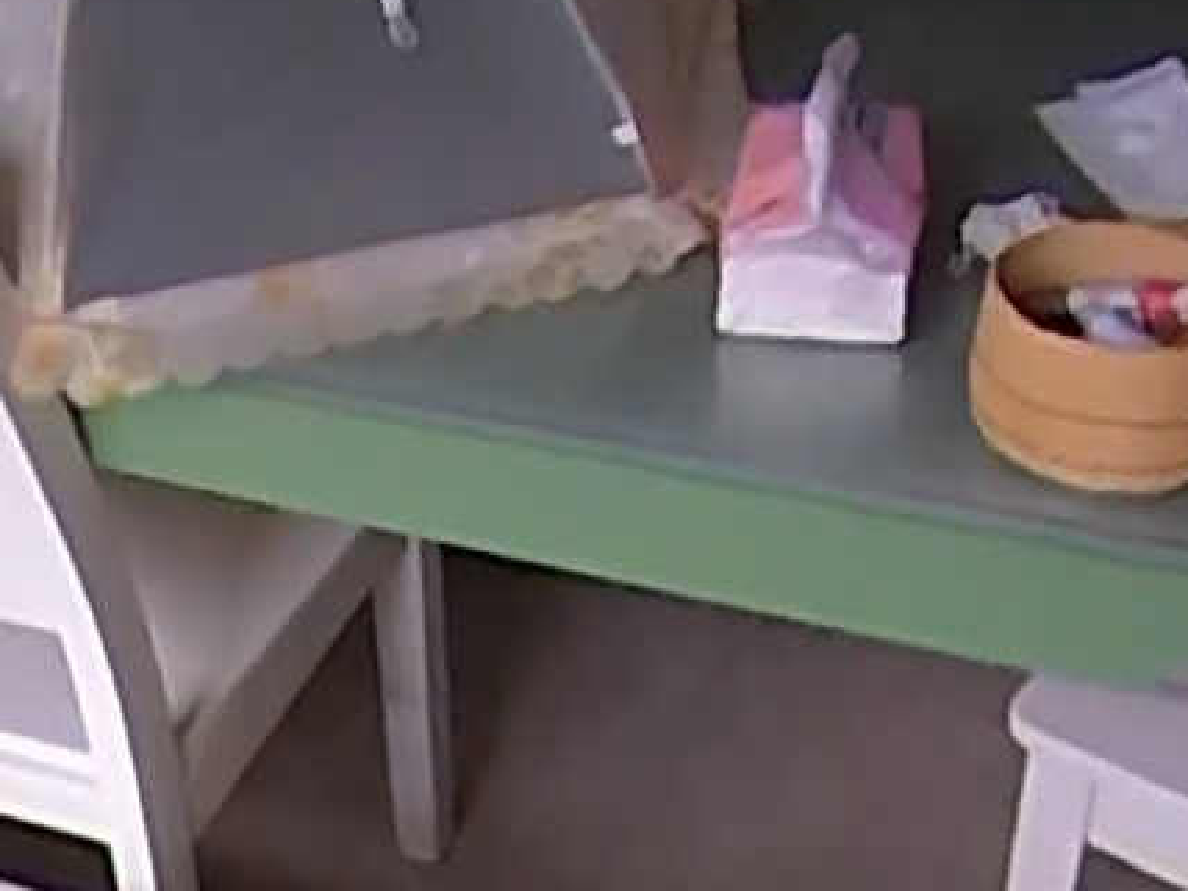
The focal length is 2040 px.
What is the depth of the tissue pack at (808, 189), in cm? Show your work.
Edge pixels: (840, 34), (819, 342)
True size ≈ 15.0 cm
Size in the image = √((840 − 819)² + (342 − 34)²) = 309 px
Distance = focal length × true size ÷ size in the image = 2040 × 15.0 ÷ 309 = 99.0 cm
